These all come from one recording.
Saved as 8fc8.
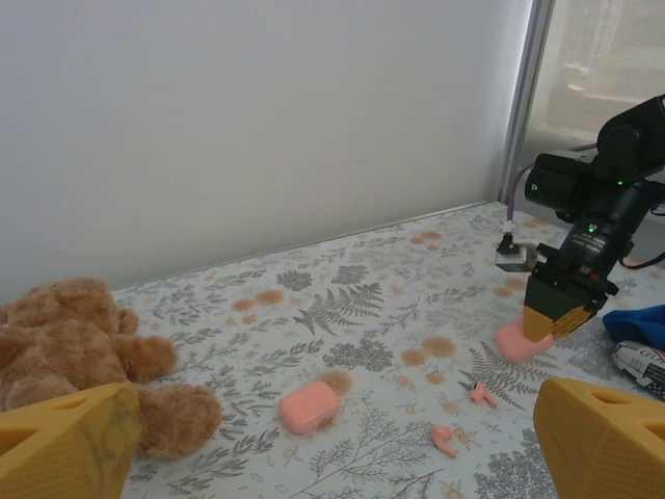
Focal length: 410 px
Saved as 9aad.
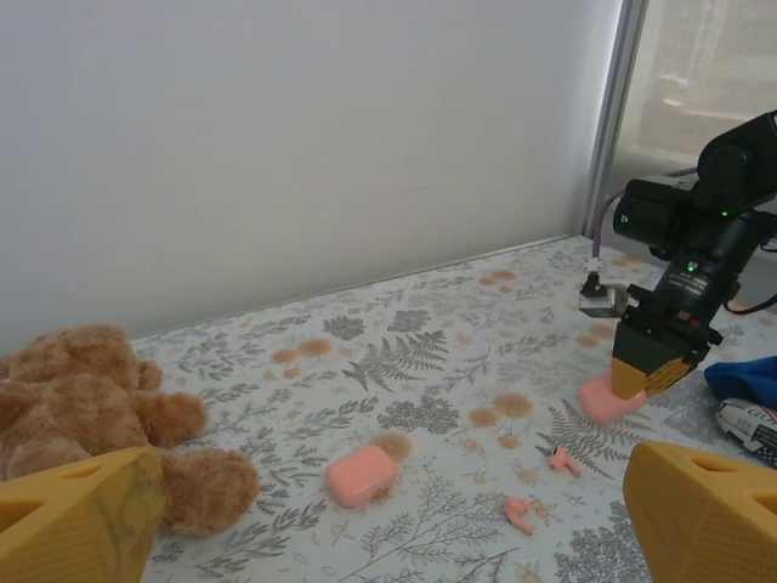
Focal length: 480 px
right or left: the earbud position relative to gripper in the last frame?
Right
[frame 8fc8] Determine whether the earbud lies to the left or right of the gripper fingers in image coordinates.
Right
